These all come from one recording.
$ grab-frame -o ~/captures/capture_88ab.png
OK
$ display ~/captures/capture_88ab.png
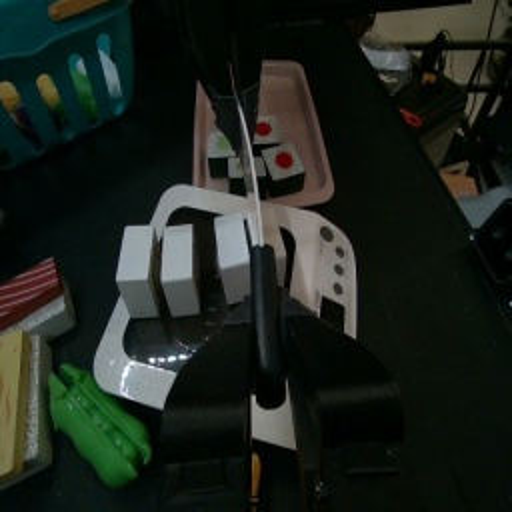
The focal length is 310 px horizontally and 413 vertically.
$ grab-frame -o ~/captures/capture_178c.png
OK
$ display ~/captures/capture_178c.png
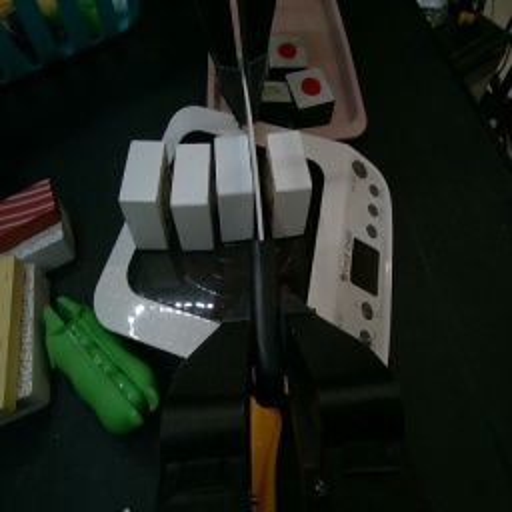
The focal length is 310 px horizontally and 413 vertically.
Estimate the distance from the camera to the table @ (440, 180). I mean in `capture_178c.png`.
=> 0.252m
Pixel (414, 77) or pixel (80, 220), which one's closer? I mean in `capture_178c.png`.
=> pixel (80, 220)
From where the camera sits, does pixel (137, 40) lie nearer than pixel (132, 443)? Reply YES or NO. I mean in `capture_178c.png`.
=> NO
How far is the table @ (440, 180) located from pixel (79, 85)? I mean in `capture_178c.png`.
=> 0.324m
